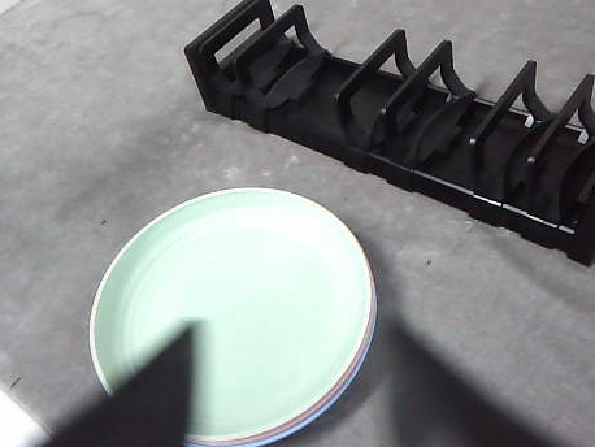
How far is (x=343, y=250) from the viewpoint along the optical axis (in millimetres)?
446

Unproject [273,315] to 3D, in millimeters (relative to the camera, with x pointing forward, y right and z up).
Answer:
(443, -18, -69)

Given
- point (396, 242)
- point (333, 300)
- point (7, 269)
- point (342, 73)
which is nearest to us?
point (333, 300)

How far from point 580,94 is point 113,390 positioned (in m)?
0.394

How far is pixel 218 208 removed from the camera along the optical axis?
1.605 feet

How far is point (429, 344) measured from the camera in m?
0.412

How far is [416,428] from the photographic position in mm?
97

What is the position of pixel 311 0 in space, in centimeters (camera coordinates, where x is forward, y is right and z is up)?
(73.1, 1.7, 28.3)

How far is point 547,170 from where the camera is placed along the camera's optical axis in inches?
18.01

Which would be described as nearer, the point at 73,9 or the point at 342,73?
the point at 342,73

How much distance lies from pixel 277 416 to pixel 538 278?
0.684 ft

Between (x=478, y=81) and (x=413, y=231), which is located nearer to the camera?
(x=413, y=231)

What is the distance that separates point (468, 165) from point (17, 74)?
603 mm

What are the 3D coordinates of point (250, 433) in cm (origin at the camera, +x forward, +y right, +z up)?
(36.8, -2.9, -12.9)

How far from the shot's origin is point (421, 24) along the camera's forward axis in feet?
2.141

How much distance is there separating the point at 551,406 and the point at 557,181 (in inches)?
6.61

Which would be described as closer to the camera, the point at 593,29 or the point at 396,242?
the point at 396,242

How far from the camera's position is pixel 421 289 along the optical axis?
44.1cm

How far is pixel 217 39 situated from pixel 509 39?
30.1cm

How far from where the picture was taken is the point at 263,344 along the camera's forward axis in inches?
16.87

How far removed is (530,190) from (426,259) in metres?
0.091

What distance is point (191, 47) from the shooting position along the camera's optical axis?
22.42 inches

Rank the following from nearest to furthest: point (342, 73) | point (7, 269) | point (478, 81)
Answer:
point (7, 269) → point (478, 81) → point (342, 73)
